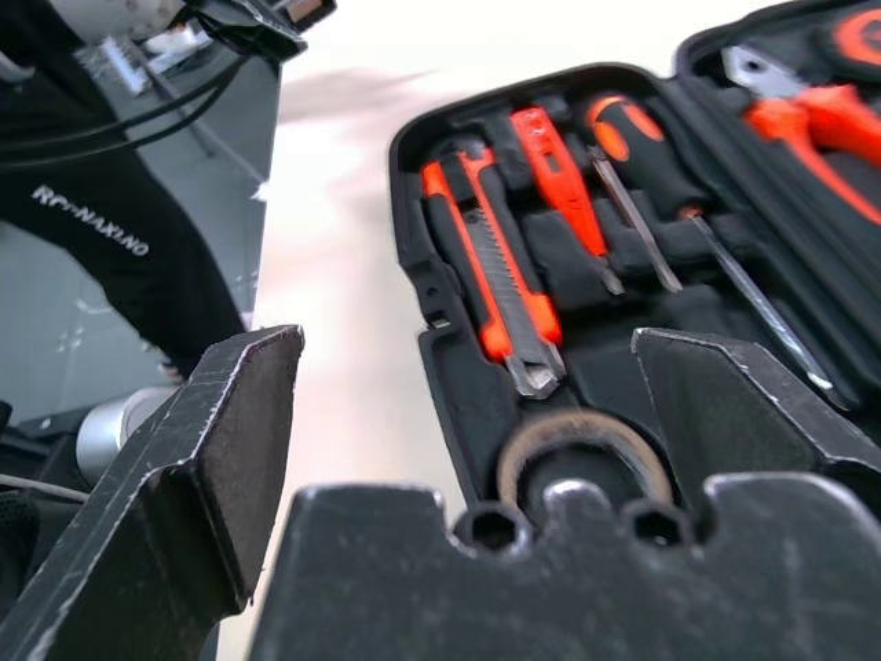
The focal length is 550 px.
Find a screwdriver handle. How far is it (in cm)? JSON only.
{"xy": [628, 134], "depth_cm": 24.9}
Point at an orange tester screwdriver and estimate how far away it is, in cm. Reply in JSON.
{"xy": [560, 185], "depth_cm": 23.9}
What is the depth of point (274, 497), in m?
0.080
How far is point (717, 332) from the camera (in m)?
0.185
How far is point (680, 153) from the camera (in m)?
0.238
